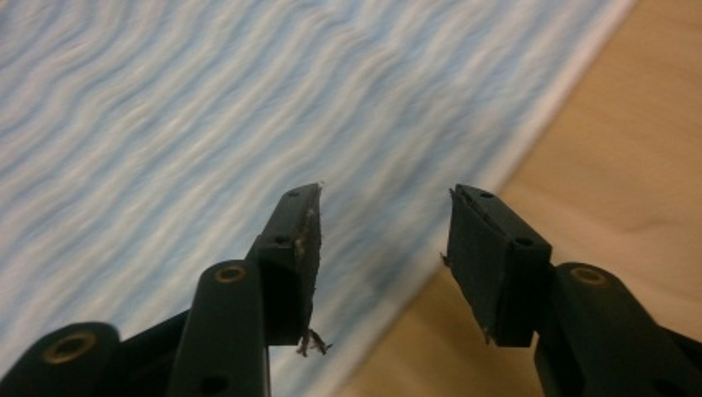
> distance camera the spot at (543,298)
In centimeters, please. Answer in JSON.
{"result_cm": 7.3}
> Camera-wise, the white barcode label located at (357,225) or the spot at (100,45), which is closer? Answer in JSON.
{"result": null}
> Where in the image do you see the hem, and how far from the camera (in centimeters)? Answer in JSON.
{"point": [530, 124], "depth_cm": 15.1}
